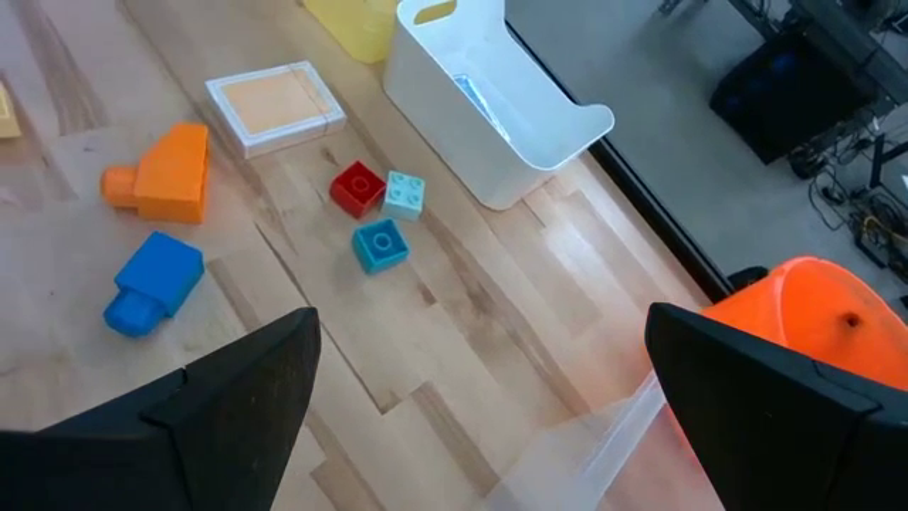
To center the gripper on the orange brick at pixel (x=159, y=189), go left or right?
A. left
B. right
A

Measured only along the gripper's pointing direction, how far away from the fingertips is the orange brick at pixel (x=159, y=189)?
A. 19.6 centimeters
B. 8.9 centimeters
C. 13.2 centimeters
A

